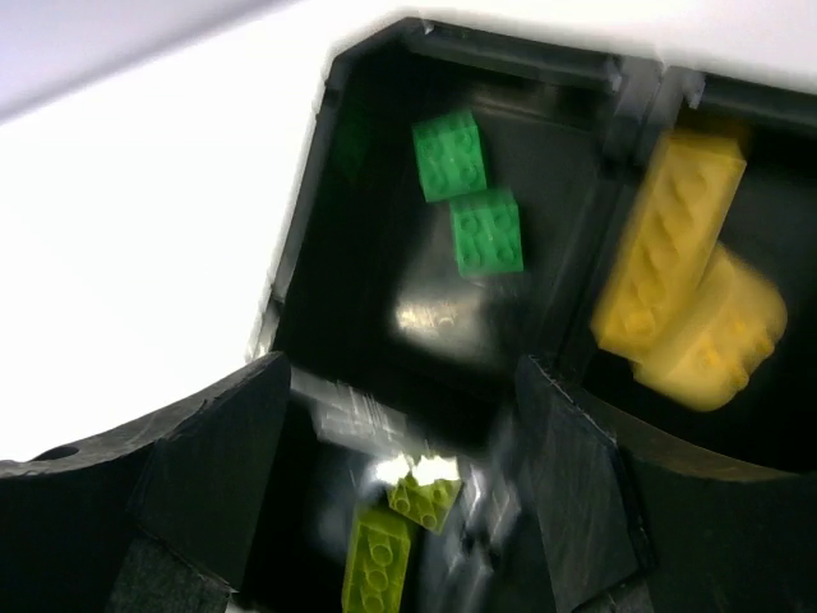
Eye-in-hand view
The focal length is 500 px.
If the yellow lego at (702, 363) shifted slightly right in the frame, would the horizontal distance between the yellow lego at (702, 363) and the green lego at (447, 141) shrink?
Options: yes | no
-> no
From the camera's view, does putting your hand on the left side of the yellow lego at (702, 363) and pushing move the yellow lego at (702, 363) toward the small green brick at (381, 533)?
Options: yes | no
-> no
